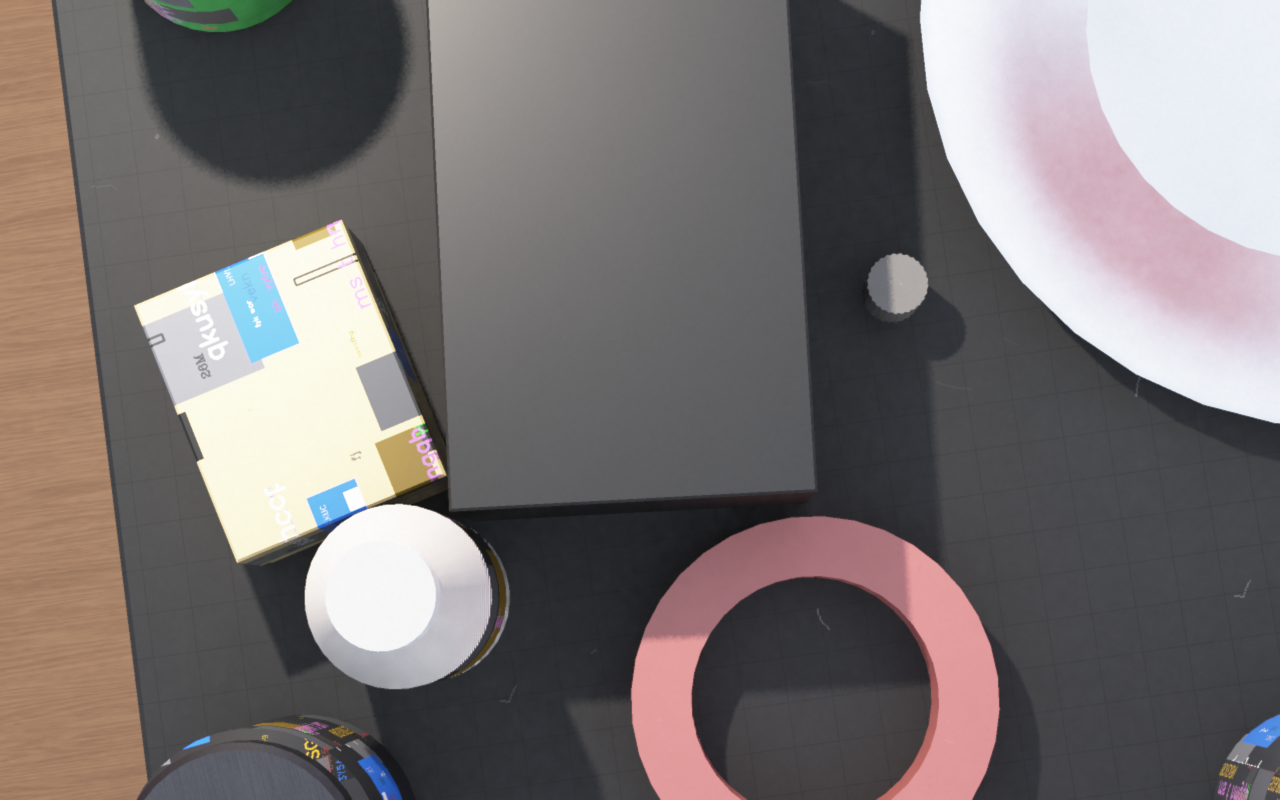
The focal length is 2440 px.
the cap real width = 1.8cm
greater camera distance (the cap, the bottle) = the cap
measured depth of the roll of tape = 75.1cm
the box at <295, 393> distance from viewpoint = 73.5cm
